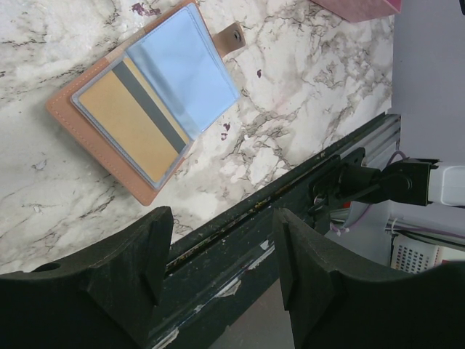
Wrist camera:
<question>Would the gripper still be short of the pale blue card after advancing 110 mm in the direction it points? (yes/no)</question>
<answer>Yes</answer>
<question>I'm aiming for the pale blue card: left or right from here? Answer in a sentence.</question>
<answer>Relative to my fingers, the pale blue card is on my left.</answer>
